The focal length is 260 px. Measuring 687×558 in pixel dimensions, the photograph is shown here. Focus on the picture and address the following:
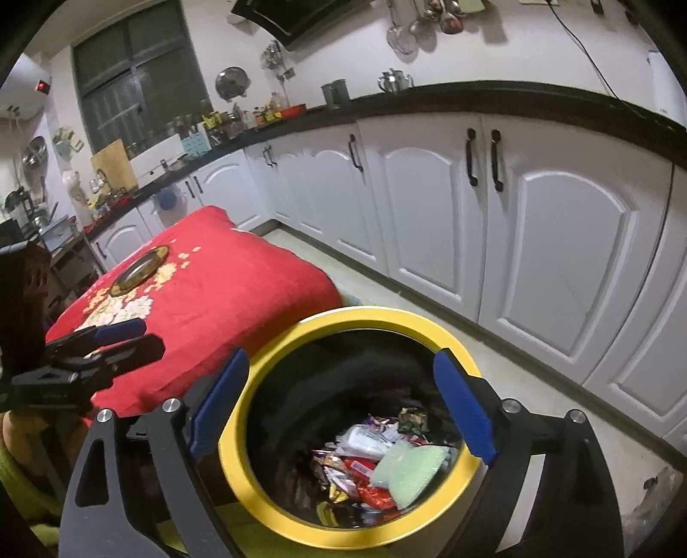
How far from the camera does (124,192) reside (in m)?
1.490

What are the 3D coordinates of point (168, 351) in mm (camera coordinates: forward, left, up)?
(263, 211, -85)

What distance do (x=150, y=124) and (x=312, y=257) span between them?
188.1cm

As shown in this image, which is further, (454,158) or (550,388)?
(550,388)

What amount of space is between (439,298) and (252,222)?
1.446 meters

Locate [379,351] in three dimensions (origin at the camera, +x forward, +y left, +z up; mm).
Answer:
(333, -49, -90)

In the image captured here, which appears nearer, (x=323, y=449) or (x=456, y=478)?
(x=456, y=478)

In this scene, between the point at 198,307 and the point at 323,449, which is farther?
the point at 323,449

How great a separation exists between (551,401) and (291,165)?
138.4cm

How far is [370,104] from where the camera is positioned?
1.828 ft

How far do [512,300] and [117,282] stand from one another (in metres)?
0.986

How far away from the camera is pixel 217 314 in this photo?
29.7 centimetres

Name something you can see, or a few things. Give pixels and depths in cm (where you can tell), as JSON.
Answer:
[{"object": "red flowered cloth", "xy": [223, 275], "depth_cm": 36.9}, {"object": "gold-rimmed metal plate", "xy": [139, 270]}, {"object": "pale green sponge", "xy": [405, 472], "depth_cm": 24.0}]

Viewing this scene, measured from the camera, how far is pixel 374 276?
3.924 ft

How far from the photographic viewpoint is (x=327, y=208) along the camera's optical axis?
44.05 inches

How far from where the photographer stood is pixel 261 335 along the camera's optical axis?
301 mm

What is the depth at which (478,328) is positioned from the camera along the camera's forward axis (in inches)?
31.72

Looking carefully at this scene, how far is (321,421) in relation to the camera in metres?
0.398
